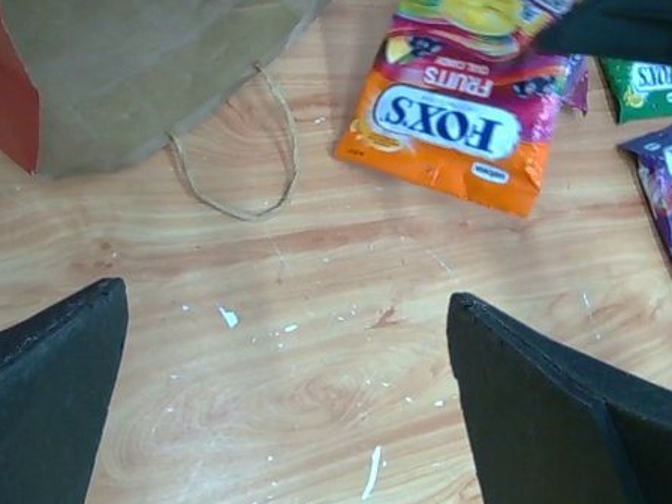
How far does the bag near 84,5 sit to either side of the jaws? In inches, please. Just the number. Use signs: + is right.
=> -5.2
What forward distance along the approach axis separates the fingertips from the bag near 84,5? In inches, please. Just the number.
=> 10.0
